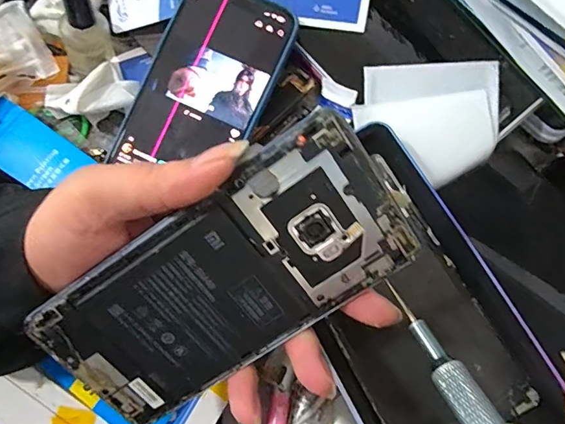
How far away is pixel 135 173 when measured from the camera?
0.511 ft

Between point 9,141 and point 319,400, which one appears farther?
point 9,141

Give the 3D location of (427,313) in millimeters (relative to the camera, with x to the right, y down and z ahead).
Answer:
(79, 55, 232)

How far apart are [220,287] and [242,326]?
0.069 feet

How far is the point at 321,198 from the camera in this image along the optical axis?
0.546ft

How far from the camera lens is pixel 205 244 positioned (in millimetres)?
168

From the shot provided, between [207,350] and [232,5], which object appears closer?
[207,350]

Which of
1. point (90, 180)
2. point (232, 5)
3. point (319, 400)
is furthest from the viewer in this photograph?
point (232, 5)

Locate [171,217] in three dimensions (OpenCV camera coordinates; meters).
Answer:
(-0.044, 0.002, 0.164)

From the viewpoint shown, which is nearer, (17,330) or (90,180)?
(90,180)

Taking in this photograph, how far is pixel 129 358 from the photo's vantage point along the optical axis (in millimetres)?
183

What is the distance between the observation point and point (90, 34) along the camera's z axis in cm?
28.3

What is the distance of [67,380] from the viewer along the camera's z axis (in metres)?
0.241

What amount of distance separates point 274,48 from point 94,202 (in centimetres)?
17.6

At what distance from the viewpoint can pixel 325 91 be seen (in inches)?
11.32

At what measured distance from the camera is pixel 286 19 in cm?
28.0

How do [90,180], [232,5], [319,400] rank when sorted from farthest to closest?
[232,5], [319,400], [90,180]

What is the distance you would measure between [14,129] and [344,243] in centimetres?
24.6

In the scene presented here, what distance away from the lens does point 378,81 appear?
271 mm

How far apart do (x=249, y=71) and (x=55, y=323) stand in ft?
0.625

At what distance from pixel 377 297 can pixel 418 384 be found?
0.237 ft

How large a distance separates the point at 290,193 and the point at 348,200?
0.023 m

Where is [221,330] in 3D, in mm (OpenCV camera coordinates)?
(-27, 52, 182)
